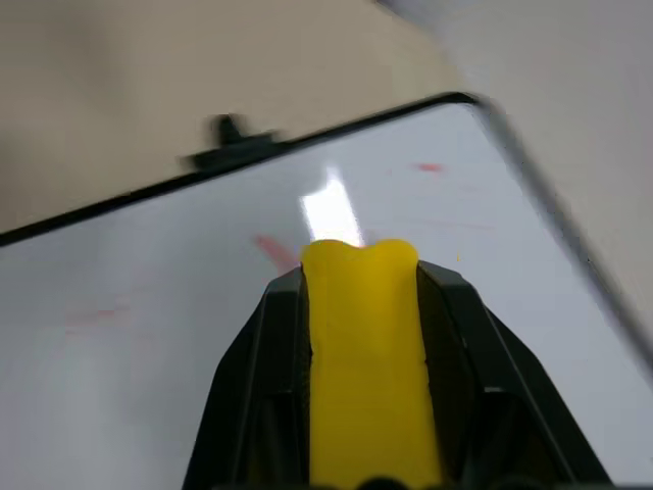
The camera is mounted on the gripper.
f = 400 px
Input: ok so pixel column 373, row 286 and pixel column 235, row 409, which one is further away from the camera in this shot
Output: Pixel column 373, row 286
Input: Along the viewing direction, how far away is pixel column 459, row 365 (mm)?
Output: Roughly 65 mm
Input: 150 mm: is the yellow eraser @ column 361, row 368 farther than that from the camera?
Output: No
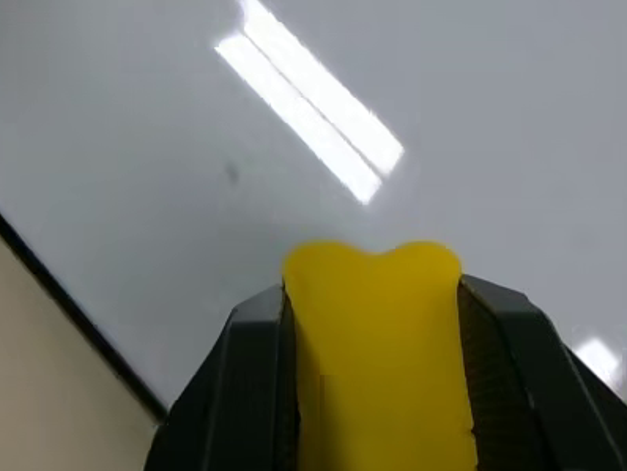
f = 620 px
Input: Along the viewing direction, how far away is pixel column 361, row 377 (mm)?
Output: Roughly 91 mm
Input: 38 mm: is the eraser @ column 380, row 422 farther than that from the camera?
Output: Yes
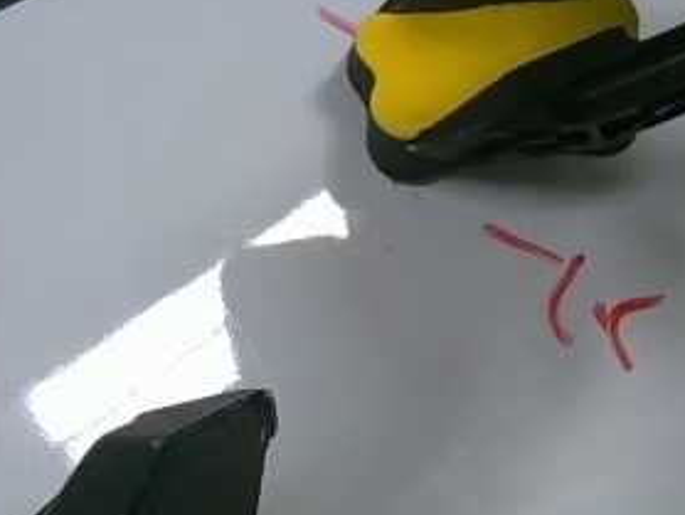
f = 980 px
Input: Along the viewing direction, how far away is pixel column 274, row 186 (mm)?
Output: Roughly 214 mm
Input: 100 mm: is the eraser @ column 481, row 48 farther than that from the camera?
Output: Yes
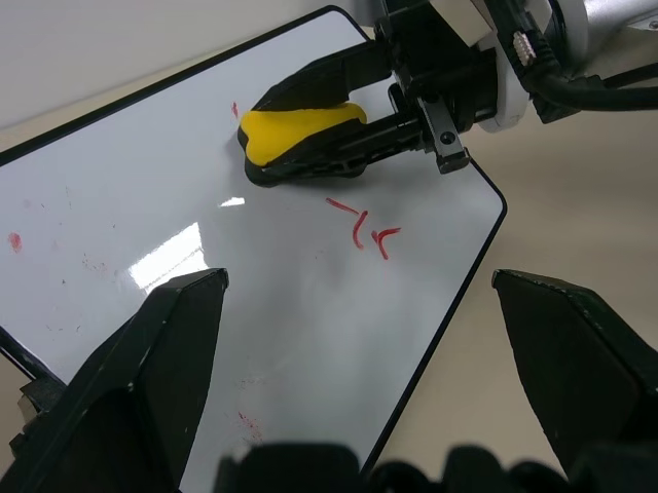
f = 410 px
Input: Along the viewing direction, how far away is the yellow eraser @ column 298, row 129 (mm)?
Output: Roughly 188 mm
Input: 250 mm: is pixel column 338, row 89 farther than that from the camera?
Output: No
